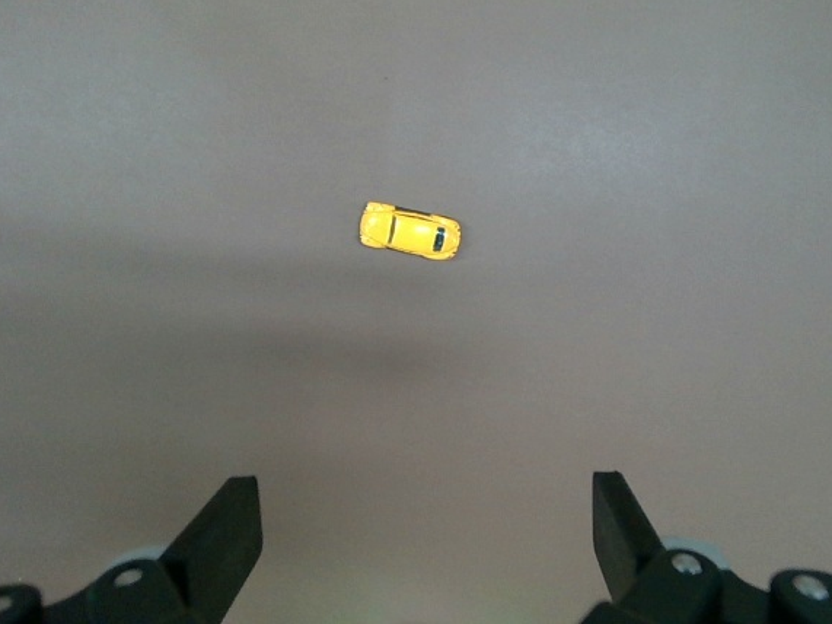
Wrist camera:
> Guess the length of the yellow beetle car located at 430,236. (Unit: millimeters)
I'd guess 106 mm.
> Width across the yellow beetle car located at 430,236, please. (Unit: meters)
The yellow beetle car located at 430,236: about 0.044 m.
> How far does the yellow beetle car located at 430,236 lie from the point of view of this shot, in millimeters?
Roughly 591 mm.
